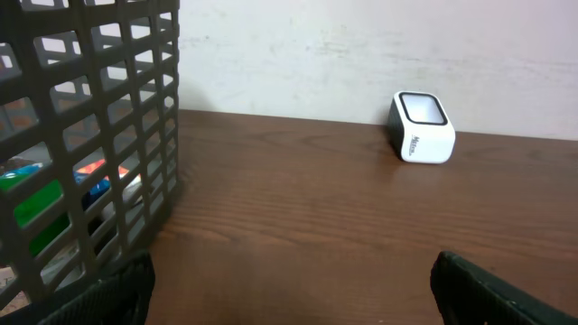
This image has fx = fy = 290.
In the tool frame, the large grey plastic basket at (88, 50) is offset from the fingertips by 11 centimeters left, 6 centimeters up and 10 centimeters forward.
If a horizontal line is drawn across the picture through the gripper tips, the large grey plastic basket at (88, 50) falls above it.
